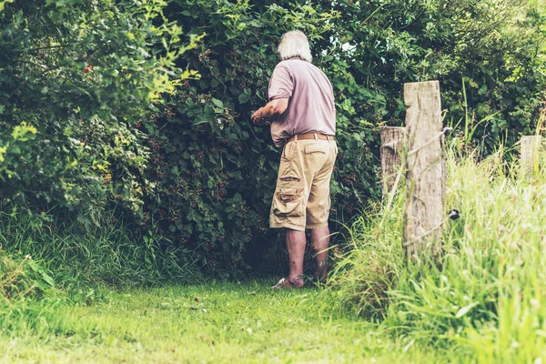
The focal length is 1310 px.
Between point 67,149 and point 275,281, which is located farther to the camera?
point 275,281

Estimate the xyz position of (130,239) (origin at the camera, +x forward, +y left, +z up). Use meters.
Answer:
(12.13, 1.32, -0.54)

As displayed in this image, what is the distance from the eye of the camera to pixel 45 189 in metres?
9.04

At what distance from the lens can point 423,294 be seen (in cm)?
750

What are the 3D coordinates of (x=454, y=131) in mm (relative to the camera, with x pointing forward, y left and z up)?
(15016, -2082, 579)

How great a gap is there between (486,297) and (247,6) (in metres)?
5.38

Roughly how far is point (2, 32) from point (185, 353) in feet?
8.73

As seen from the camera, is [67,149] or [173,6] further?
[173,6]

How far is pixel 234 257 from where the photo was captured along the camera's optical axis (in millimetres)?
12523

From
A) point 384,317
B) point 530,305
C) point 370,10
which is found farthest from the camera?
point 370,10

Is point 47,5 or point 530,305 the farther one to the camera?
point 47,5

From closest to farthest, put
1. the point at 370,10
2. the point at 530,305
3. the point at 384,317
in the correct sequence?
the point at 530,305 → the point at 384,317 → the point at 370,10

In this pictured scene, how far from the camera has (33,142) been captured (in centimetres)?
810

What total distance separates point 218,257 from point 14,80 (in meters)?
4.45

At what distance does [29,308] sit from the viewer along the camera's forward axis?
8422mm

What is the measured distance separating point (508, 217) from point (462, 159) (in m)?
1.12

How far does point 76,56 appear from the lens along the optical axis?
886cm

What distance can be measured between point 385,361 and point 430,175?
75.6 inches

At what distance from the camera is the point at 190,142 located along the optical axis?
12.1 meters

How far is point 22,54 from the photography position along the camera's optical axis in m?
8.98

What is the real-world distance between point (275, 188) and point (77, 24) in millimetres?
4257

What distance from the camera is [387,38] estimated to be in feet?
45.1

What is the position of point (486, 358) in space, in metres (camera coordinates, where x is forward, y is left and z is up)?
(6.20, -1.01, -0.83)
